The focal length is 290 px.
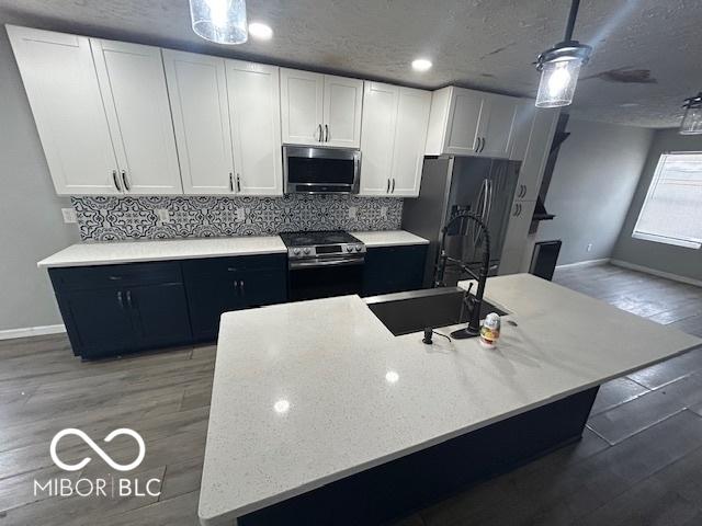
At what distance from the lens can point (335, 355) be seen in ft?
3.84

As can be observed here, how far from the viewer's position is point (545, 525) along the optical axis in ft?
4.58

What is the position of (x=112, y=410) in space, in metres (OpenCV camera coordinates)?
(-1.60, 0.99, 1.92)

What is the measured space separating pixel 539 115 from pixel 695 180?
3771 mm

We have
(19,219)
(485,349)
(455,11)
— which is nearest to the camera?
(485,349)

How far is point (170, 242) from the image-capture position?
103 inches

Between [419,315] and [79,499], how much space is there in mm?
1992

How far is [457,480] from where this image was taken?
1.46 m

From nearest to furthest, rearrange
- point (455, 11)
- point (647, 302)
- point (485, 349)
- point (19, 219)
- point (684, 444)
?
point (485, 349) < point (455, 11) < point (684, 444) < point (19, 219) < point (647, 302)

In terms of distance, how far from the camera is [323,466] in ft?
2.41

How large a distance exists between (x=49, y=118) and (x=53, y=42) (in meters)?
0.49

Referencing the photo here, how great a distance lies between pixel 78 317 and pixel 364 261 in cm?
237

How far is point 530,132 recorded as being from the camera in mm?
3193

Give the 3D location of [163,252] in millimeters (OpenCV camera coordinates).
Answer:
(-1518, -85, 2332)

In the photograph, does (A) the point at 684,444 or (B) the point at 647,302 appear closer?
(A) the point at 684,444

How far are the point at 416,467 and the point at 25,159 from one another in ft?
11.6

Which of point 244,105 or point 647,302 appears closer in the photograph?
point 244,105

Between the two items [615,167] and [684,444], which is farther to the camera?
[615,167]

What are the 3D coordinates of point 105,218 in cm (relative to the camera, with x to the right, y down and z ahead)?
(-215, -39, 252)

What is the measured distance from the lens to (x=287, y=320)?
4.62 ft

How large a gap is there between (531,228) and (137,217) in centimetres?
452

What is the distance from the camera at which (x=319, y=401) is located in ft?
3.09

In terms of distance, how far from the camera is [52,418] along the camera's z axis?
6.07ft
